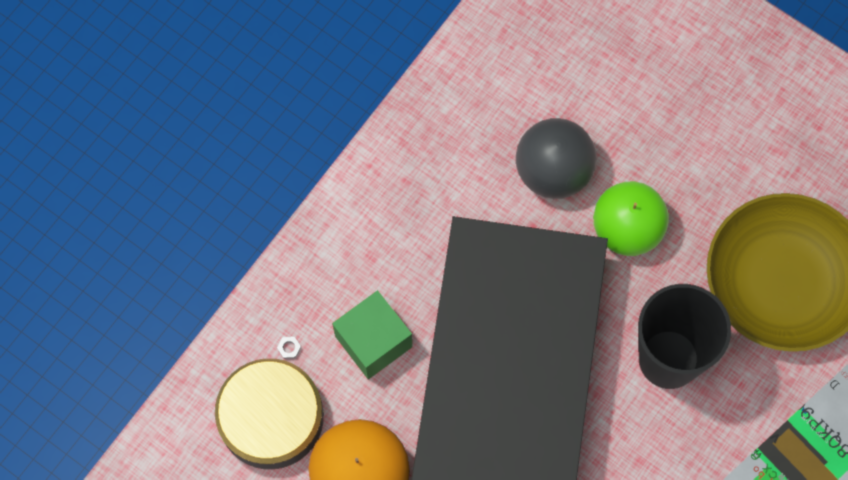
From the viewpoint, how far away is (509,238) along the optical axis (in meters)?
1.498

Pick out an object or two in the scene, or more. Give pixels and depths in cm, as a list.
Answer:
- ball [556, 158]: 150.9 cm
- bowl [783, 271]: 154.3 cm

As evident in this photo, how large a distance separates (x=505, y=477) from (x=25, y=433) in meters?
0.993

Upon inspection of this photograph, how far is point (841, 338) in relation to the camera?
5.019 feet

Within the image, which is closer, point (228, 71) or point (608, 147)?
point (608, 147)

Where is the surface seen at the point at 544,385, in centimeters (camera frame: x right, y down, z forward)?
(9.4, 11.3, 146.3)

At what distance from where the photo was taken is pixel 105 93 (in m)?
2.399

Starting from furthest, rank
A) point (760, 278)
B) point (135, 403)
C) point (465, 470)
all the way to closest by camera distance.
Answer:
point (135, 403) → point (760, 278) → point (465, 470)

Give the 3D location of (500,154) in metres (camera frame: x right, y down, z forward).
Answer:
(0.064, -0.072, 1.579)

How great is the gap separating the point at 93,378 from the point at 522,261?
0.944 metres

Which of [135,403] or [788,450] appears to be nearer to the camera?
[788,450]

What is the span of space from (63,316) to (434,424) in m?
0.972

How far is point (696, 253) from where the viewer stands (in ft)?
5.092

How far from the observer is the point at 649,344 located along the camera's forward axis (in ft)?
5.005

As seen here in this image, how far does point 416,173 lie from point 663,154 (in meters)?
0.208

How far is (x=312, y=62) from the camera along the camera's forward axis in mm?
2409

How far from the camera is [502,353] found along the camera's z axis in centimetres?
147.1

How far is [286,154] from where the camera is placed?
2373 millimetres
